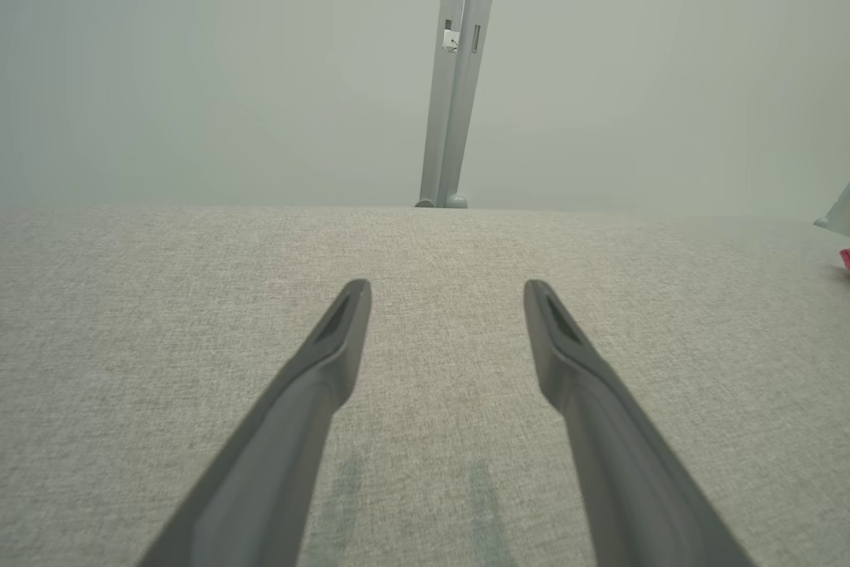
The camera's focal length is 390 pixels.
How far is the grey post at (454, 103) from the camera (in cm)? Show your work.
Physical span ≈ 7.2 cm
Edge pixels: (429, 100), (473, 106)
Span in pixels = √((473 − 429)² + (106 − 100)²) = 44 px
Distance = focal length × physical span / span in pixels = 390 × 7.2 / 44 = 63.8 cm
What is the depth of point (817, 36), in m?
0.659
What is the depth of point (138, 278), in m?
0.208
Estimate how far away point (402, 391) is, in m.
0.168
